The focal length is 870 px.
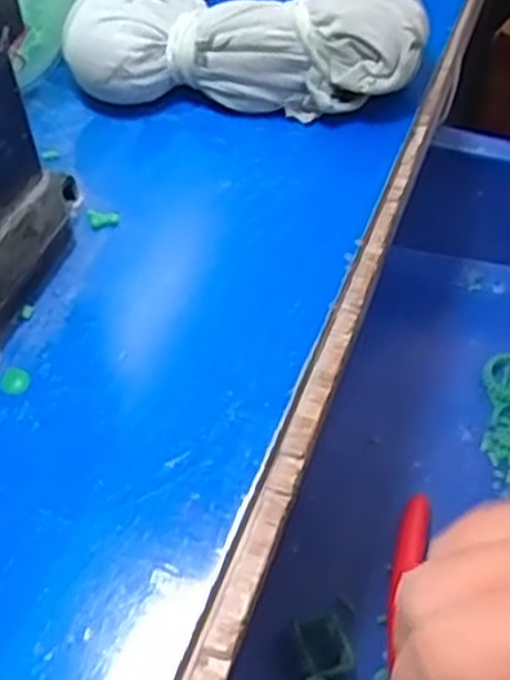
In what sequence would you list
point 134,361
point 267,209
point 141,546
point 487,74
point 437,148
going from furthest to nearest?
point 487,74
point 437,148
point 267,209
point 134,361
point 141,546

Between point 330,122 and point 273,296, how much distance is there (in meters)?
0.086

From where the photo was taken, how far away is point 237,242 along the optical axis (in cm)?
30.4

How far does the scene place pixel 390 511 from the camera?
396 mm

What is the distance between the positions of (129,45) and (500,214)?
21.6 cm

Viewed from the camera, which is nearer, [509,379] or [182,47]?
[182,47]

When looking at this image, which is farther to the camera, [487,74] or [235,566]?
[487,74]

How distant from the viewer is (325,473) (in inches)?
15.70

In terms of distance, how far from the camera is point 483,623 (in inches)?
6.97

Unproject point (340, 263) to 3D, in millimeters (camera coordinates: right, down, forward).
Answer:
(28, -26, 295)

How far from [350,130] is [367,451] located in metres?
0.150

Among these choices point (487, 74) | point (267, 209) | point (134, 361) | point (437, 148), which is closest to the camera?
point (134, 361)

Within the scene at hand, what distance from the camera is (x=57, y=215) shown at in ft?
0.962

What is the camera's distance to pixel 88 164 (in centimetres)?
32.7

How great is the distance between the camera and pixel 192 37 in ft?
1.063

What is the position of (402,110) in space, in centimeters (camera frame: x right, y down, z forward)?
(5.6, -8.8, 33.6)

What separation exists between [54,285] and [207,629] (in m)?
0.127

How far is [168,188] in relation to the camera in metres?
0.319

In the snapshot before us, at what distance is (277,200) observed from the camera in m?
0.314

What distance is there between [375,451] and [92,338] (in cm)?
17.5

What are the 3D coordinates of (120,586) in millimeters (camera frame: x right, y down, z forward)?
(-36, 64, 229)

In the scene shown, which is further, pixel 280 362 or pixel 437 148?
pixel 437 148
